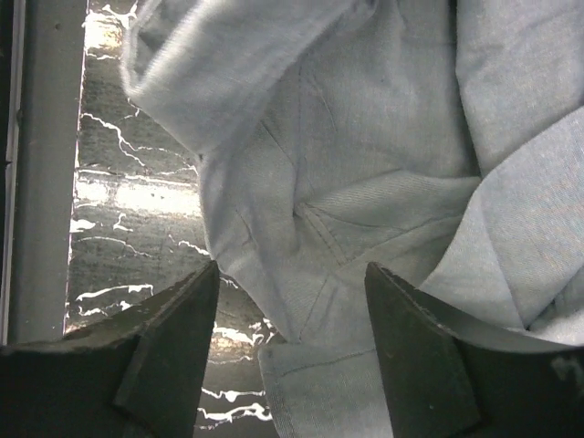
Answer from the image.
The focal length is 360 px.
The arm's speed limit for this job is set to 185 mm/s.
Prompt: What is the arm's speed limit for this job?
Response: 185 mm/s

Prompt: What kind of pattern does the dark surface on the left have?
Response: White marble-like veins

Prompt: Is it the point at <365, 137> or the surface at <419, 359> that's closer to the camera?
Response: the surface at <419, 359>

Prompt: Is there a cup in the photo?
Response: No, there is no cup in view.

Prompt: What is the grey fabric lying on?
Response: A dark, shiny surface

